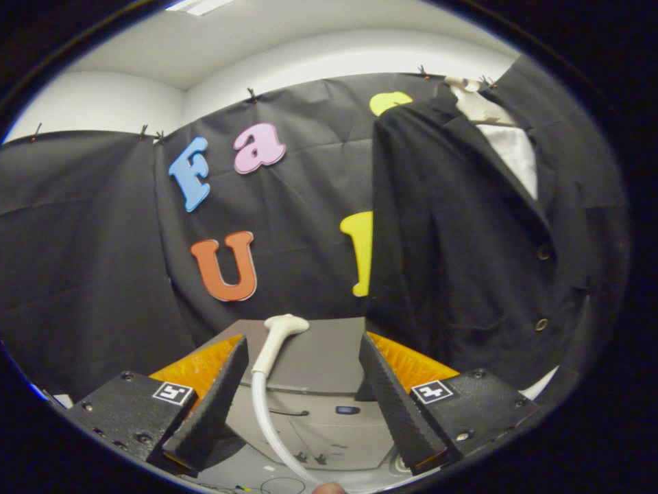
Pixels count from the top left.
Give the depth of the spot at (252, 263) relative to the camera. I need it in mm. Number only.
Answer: 783
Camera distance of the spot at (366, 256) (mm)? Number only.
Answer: 716
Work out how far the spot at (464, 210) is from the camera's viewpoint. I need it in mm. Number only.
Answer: 247
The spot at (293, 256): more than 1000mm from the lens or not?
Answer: No.
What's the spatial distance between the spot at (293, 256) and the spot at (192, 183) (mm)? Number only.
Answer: 570
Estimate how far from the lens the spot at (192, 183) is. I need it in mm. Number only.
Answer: 771
